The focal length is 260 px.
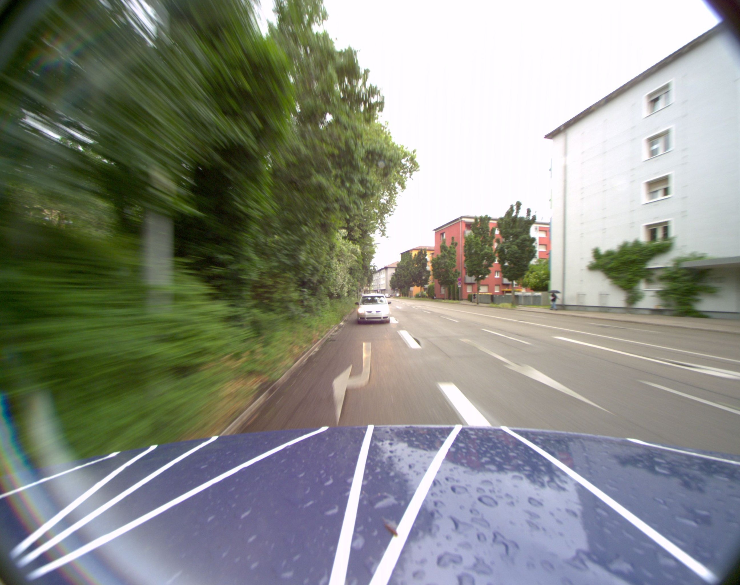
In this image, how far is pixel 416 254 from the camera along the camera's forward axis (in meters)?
70.1

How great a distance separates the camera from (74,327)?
192cm

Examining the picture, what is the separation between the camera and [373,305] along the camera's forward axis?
1429 cm

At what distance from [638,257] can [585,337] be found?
13.2 metres

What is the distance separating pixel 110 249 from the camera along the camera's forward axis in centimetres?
262

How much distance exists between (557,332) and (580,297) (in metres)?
14.4

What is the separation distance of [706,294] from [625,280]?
3.74 metres

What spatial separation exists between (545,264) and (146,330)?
47.6 metres

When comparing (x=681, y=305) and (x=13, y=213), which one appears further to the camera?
(x=681, y=305)

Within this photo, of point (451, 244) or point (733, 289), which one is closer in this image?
point (733, 289)

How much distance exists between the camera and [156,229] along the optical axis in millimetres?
2366

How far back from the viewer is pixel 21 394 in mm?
1682

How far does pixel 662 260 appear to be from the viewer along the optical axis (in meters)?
15.9

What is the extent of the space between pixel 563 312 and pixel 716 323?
7.52 m

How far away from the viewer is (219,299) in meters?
4.64

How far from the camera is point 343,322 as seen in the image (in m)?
14.9

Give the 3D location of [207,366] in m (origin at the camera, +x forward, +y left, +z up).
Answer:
(2.85, 1.80, -0.77)

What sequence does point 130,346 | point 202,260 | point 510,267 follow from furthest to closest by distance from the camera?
1. point 510,267
2. point 202,260
3. point 130,346

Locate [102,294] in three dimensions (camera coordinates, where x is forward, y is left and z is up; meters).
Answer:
(2.20, 2.28, 0.01)

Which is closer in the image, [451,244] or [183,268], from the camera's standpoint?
[183,268]

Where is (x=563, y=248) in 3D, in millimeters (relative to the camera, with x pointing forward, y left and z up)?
(21896, -16232, 3927)

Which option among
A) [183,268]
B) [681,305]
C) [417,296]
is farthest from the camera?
[417,296]

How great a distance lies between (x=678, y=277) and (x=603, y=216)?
621 centimetres
